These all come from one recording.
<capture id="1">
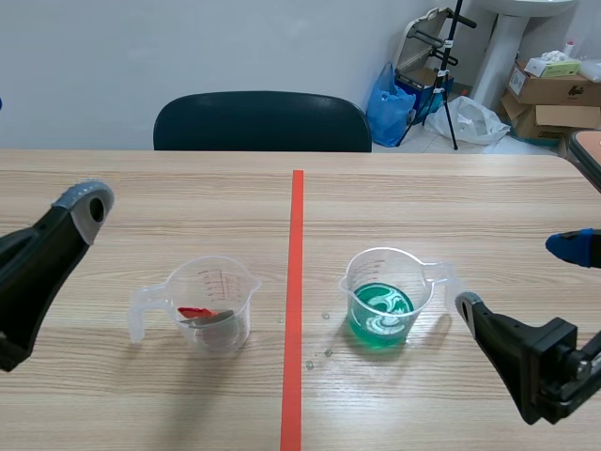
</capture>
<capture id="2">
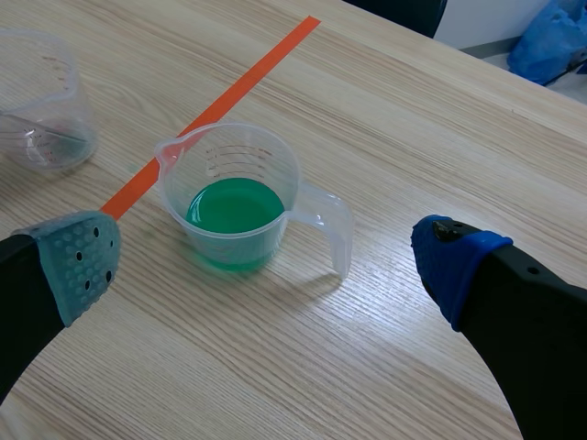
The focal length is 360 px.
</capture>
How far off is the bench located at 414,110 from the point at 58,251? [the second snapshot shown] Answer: approx. 0.395 m
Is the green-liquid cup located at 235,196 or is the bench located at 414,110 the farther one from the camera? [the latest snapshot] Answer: the bench
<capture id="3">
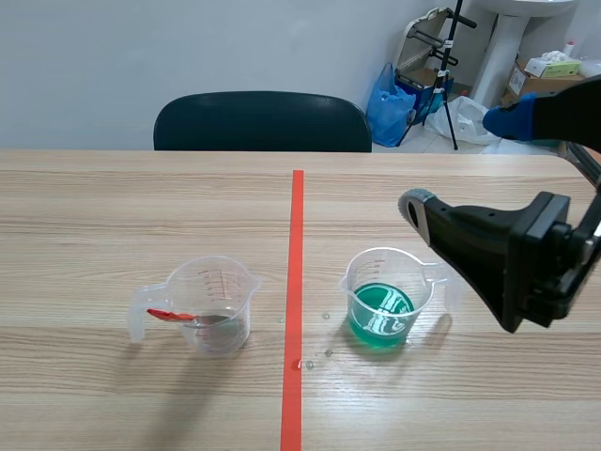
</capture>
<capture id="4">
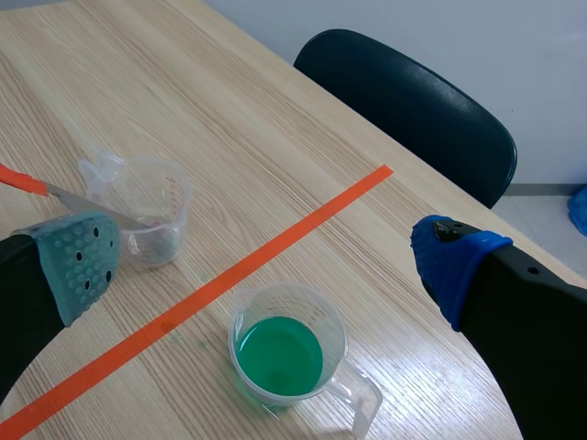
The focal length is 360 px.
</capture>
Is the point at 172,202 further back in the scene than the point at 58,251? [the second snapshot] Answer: yes
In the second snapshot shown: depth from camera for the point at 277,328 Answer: approx. 0.273 m
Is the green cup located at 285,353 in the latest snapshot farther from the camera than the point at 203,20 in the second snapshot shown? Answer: no
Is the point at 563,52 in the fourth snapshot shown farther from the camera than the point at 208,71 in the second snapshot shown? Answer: yes
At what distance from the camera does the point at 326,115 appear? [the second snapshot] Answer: approx. 0.389 m
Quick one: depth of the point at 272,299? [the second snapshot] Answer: approx. 0.284 m
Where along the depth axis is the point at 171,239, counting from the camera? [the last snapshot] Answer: approx. 0.359 m
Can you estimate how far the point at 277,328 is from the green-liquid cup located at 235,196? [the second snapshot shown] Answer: approx. 0.113 m
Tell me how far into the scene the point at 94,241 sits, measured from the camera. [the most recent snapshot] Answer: approx. 0.098 m
